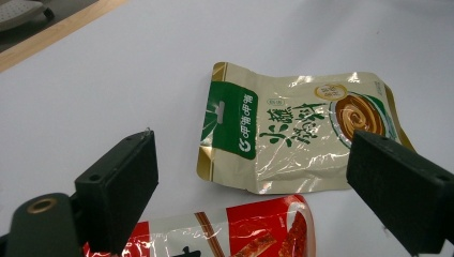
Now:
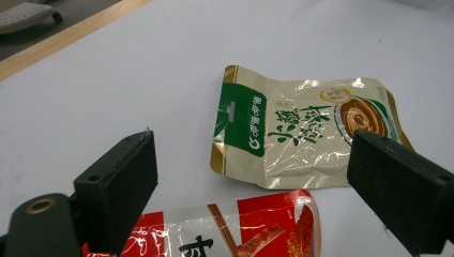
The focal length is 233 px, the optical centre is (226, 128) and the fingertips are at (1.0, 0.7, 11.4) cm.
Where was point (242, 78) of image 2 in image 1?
[232, 76]
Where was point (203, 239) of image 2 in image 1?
[191, 250]
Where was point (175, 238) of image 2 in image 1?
[161, 249]
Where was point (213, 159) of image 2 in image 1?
[200, 164]
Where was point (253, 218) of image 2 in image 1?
[243, 227]
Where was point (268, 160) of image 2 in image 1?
[259, 163]
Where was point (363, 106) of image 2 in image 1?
[360, 103]
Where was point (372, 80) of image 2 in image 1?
[369, 75]
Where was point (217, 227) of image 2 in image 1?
[205, 237]
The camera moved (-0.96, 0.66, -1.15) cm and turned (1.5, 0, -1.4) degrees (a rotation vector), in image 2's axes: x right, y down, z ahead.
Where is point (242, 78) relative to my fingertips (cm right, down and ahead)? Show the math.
Same point in image 1: (232, 76)
Lens distortion: small
Corrected for the turn = (232, 76) rotated by (-1.5, 0, 1.4) degrees = (233, 83)
Shift in x = 233 − 242 = -9 px, too small to triangulate
Estimated depth ≈ 24.2 cm
Right of the camera = (x − centre x) × depth ÷ focal length = (242 − 226) × 24.2 ÷ 233 = 1.7 cm
Down from the camera = (y − centre y) × depth ÷ focal length = (78 − 128) × 24.2 ÷ 233 = -5.2 cm
Offset = (right, down, depth) − fingertips = (1.7, -5.2, 24.2) − (1.0, 0.7, 11.4) = (0.7, -5.9, 12.8) cm
Between the fingers? no
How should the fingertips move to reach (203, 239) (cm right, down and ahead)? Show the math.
Same point in image 1: (191, 250)
Lens distortion: small
Corrected for the turn = (191, 250) rotated by (-1.5, 0, 1.4) degrees = (187, 257)
Shift in y = 257 − 239 = 18 px
Pixels from centre = 257 − 128 = 129 px
Depth = (focal length × move down − pixels from centre × move ahead) ÷ shift = (233 × 0.66 − 129 × (-1.15)) ÷ 18 = (153.78 − (-148.35)) ÷ 18 = 302.13 ÷ 18 = 16.8 cm
Right of the camera = (x − centre x) × depth ÷ focal length = (203 − 226) × 16.8 ÷ 233 = -1.7 cm
Down from the camera = (y − centre y) × depth ÷ focal length = (239 − 128) × 16.8 ÷ 233 = 8.0 cm
Offset = (right, down, depth) − fingertips = (-1.7, 8.0, 16.8) − (1.0, 0.7, 11.4) = (-2.7, 7.3, 5.4) cm
Between the fingers? no
